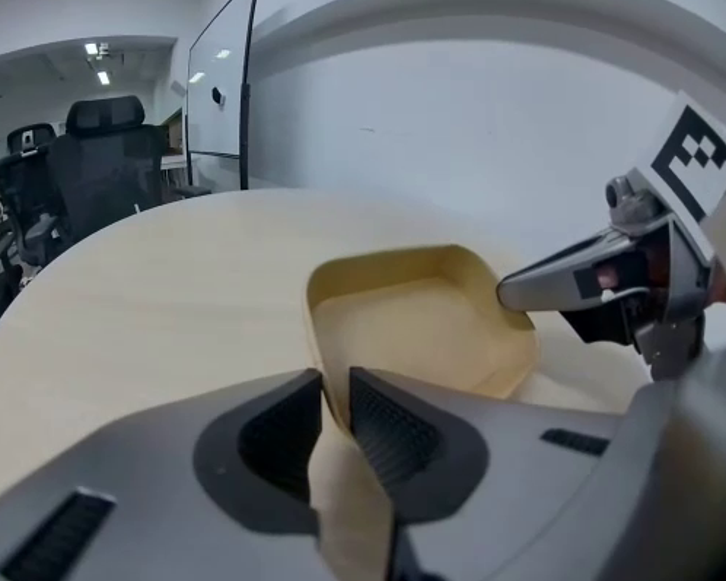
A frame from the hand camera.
viewer distance to the spot at 347,129	78 cm
the container at 429,329 depth	17 cm
camera-to-spot at 201,269 distance	23 cm
the spot at 427,189 distance from lens	71 cm
the spot at 155,120 camera distance	283 cm
